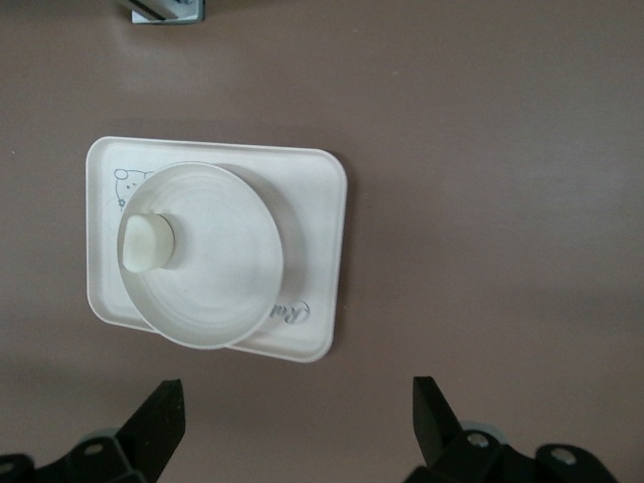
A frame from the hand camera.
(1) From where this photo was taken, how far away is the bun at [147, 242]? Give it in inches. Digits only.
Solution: 16.8
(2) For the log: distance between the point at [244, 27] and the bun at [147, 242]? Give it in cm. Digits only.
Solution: 24.7
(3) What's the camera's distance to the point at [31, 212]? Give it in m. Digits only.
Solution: 0.493
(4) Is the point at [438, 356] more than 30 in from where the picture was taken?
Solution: No
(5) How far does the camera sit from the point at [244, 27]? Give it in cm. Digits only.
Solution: 39.1
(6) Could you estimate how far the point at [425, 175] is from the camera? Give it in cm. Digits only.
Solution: 36.7
